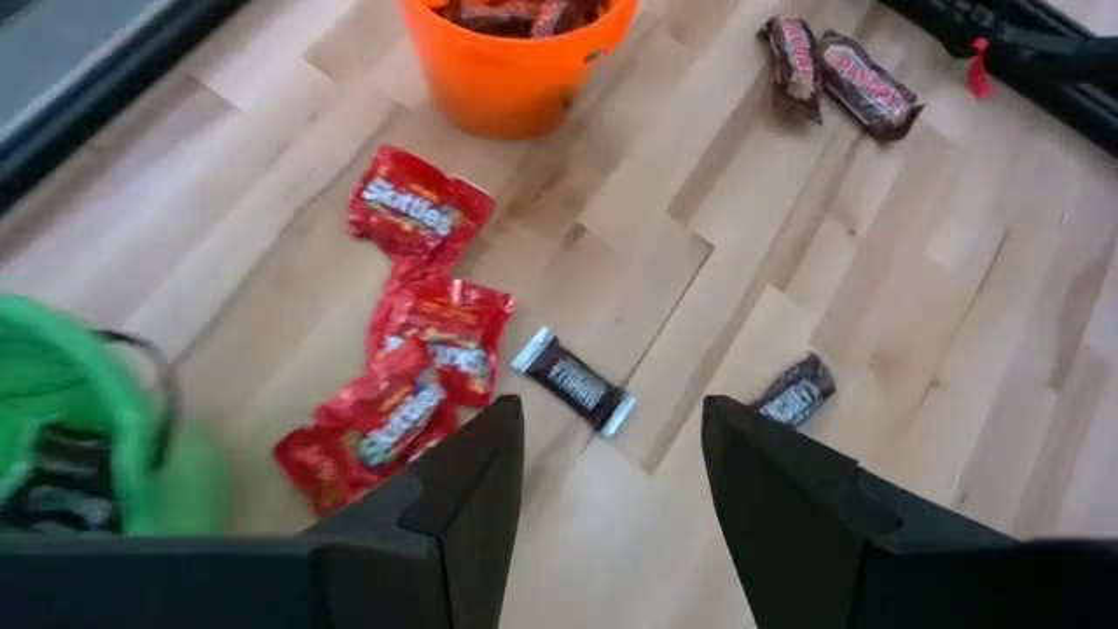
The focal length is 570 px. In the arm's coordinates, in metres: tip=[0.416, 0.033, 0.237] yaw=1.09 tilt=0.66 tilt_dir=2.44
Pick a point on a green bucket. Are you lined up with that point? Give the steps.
Green bucket: at (72, 400)
Spot straight below the gripper: (515, 469)
Error right in the image ~ -0.228 m
Error up in the image ~ 0.030 m
Image right, in the arm's axes = (cos(yaw), sin(yaw)) = (cos(1.09), sin(1.09)) = (0.462, 0.887)
Image up, in the arm's axes = (-sin(yaw), cos(yaw)) = (-0.887, 0.462)
Move = error right * image right + error up * image up = -0.228 * (0.462, 0.887) + 0.030 * (-0.887, 0.462) = (-0.132, -0.188) m
Goal = tip + move = (0.416, 0.033) + (-0.132, -0.188) = (0.284, -0.155) m
Length of the move = sqrt((-0.132)**2 + (-0.188)**2) = 0.230 m
Lined up (within 0.02 m)? 0.230 >= 0.02, so no
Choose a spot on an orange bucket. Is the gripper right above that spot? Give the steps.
Orange bucket: at (507, 81)
Spot straight below the gripper: (515, 469)
Error right in the image ~ -0.016 m
Error up in the image ~ 0.201 m
Image right, in the arm's axes = (cos(yaw), sin(yaw)) = (cos(1.09), sin(1.09)) = (0.462, 0.887)
Image up, in the arm's axes = (-sin(yaw), cos(yaw)) = (-0.887, 0.462)
Move = error right * image right + error up * image up = -0.016 * (0.462, 0.887) + 0.201 * (-0.887, 0.462) = (-0.186, 0.079) m
Goal = tip + move = (0.416, 0.033) + (-0.186, 0.079) = (0.230, 0.112) m
Length of the move = sqrt((-0.186)**2 + 0.079**2) = 0.202 m
Lined up (within 0.02 m)? 0.202 >= 0.02, so no
